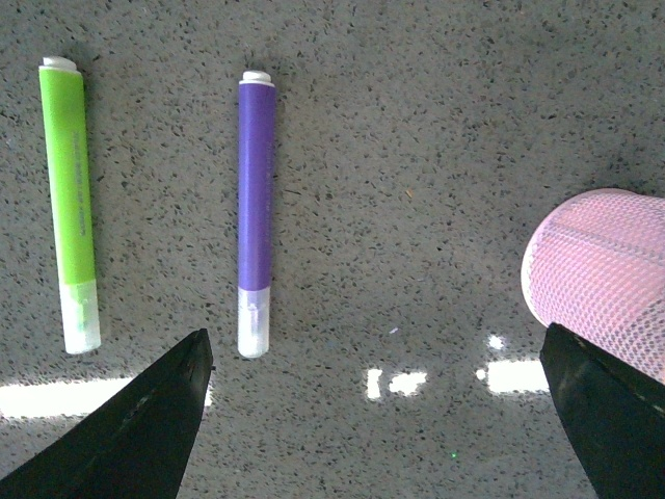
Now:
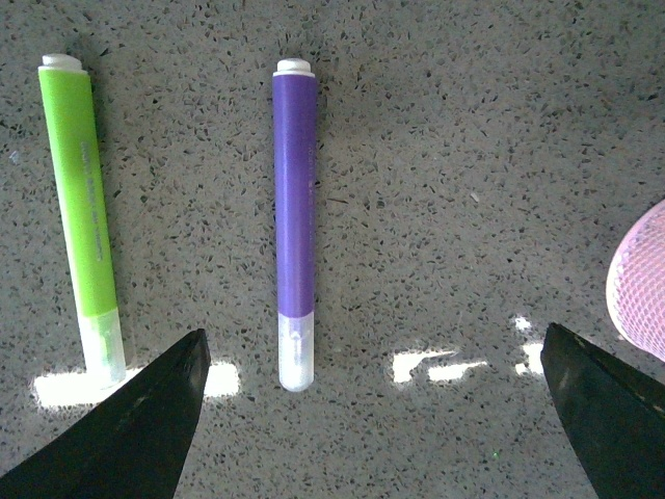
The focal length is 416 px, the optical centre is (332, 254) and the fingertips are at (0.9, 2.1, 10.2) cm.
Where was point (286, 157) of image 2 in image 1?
[248, 153]
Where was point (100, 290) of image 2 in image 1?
[80, 262]
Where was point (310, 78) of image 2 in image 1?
[270, 87]
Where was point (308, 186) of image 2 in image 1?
[266, 178]
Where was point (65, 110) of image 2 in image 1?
[60, 104]
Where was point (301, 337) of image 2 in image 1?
[258, 309]
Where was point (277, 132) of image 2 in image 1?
[241, 131]
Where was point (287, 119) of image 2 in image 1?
[249, 120]
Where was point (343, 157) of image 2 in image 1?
[298, 155]
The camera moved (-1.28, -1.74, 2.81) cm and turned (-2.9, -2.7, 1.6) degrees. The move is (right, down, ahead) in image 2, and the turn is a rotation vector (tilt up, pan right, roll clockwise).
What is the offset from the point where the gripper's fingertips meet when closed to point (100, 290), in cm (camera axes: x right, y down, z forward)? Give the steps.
Same point in image 1: (80, 262)
Lens distortion: small
Without the rotation = (80, 262) rotated by (2.9, 2.7, -1.6) degrees = (106, 248)
Shift in y = 248 - 290 = -42 px
Pixels from centre = 248 - 254 = -6 px
Depth = (focal length * move down - pixels from centre * move ahead) / shift = (416 * (-1.74) - (-6) * 2.81) / (-42) = (-723.84 - (-16.86)) / (-42) = -706.98 / (-42) = 16.8 cm
Right of the camera = (x - centre x) * depth / focal length = (100 - 332) * 16.8 / 416 = -9.4 cm
Down from the camera = (y - centre y) * depth / focal length = (290 - 254) * 16.8 / 416 = 1.5 cm
Offset = (right, down, depth) - fingertips = (-9.4, 1.5, 16.8) - (0.9, 2.1, 10.2) = (-10.3, -0.6, 6.6) cm
Would closing now pinch that exact spot? no
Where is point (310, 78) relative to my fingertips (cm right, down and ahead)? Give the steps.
Same point in image 1: (270, 87)
Lens distortion: small
Without the rotation = (270, 87) rotated by (2.9, 2.7, -1.6) degrees = (284, 65)
Shift in x = 284 - 310 = -26 px
Pixels from centre = 284 - 332 = -48 px
Depth = (focal length * move right - pixels from centre * move ahead) / shift = (416 * (-1.28) - (-48) * 2.81) / (-26) = (-532.48 - (-134.88)) / (-26) = -397.6 / (-26) = 15.3 cm
Right of the camera = (x - centre x) * depth / focal length = (310 - 332) * 15.3 / 416 = -0.8 cm
Down from the camera = (y - centre y) * depth / focal length = (78 - 254) * 15.3 / 416 = -6.5 cm
Offset = (right, down, depth) - fingertips = (-0.8, -6.5, 15.3) - (0.9, 2.1, 10.2) = (-1.7, -8.6, 5.1) cm
Would closing now pinch that exact spot? no
